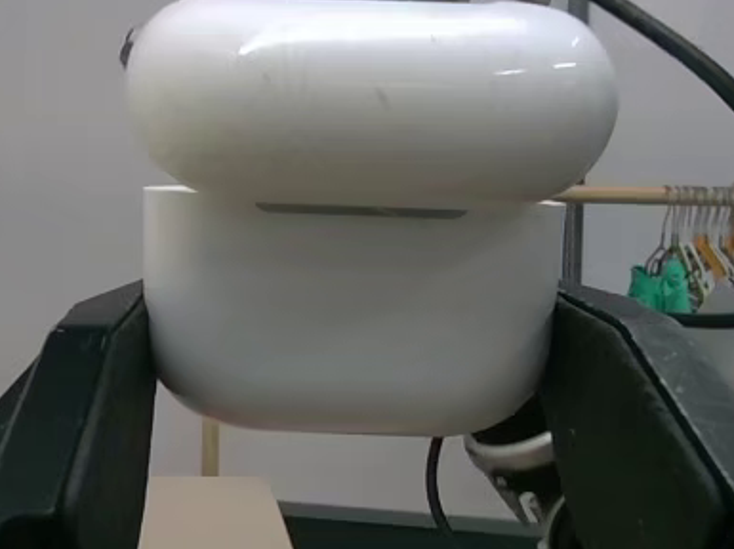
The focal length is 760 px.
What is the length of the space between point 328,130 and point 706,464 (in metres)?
0.044

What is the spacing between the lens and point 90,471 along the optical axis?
61 millimetres

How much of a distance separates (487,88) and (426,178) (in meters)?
0.010

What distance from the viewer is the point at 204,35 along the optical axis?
0.071 metres

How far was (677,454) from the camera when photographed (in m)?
0.068

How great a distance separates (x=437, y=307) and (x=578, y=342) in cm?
1.6

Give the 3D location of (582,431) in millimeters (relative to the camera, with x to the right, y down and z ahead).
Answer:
(24, 18, 88)

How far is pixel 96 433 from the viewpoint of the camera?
64 millimetres

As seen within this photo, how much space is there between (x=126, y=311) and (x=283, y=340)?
0.062ft

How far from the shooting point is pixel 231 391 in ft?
0.293

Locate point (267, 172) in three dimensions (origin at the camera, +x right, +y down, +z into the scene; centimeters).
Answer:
(-1.0, -1.0, 7.5)

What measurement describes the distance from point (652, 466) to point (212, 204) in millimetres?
51

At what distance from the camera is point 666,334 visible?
81mm

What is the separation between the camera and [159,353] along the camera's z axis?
0.296ft

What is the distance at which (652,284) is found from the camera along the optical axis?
1.028 metres

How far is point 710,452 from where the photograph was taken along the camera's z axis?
2.61 inches

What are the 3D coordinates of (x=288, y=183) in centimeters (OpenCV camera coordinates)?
(-0.8, -0.9, 7.6)

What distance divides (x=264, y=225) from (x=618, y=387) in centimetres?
4.1
